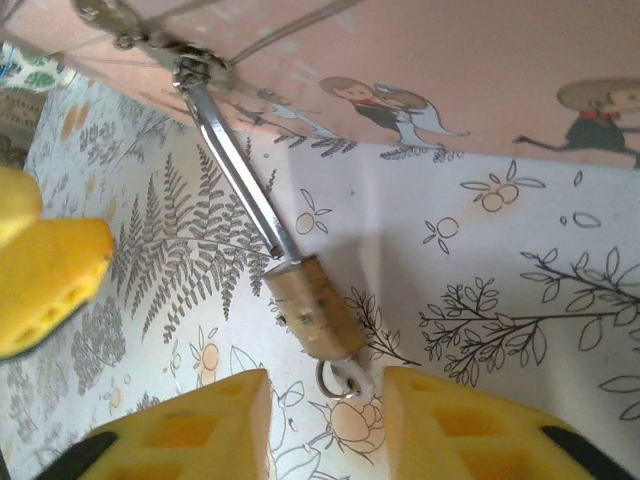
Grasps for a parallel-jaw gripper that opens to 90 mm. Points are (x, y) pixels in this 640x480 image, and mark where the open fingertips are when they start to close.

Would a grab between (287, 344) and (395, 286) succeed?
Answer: Yes

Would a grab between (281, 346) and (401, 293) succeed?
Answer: Yes

